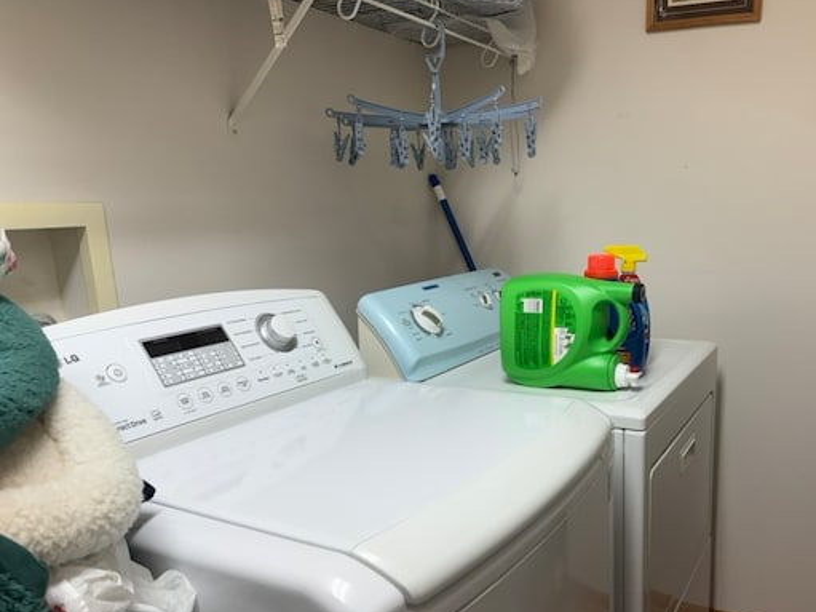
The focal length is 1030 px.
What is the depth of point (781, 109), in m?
2.35
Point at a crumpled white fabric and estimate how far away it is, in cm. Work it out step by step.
Location: (118, 596)
Opposite edges: (47, 592), (194, 603)
Size in pixels = √((194 - 47)² + (603 - 592)²) = 147 px
Real size ≈ 17.7 cm
Distance = focal length · real size / size in pixels = 1030 · 17.7 / 147 = 124.0 cm
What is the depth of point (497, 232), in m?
2.73
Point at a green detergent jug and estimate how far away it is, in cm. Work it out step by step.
Location: (566, 331)
Opposite edges: (500, 323), (623, 339)
Size in pixels = √((623 - 500)² + (339 - 323)²) = 124 px
Real size ≈ 23.4 cm
Distance = focal length · real size / size in pixels = 1030 · 23.4 / 124 = 194.4 cm
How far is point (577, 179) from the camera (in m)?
2.59
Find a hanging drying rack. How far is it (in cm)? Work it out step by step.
Location: (435, 122)
Opposite edges: (337, 127), (535, 119)
Size in pixels = √((535 - 337)² + (127 - 119)²) = 198 px
Real size ≈ 42.5 cm
Distance = focal length · real size / size in pixels = 1030 · 42.5 / 198 = 221.1 cm
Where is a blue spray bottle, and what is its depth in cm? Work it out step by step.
Location: (636, 309)
Opposite edges: (626, 245), (641, 371)
Size in pixels = √((641 - 626)² + (371 - 245)²) = 127 px
Real size ≈ 24.6 cm
Distance = focal length · real size / size in pixels = 1030 · 24.6 / 127 = 199.5 cm
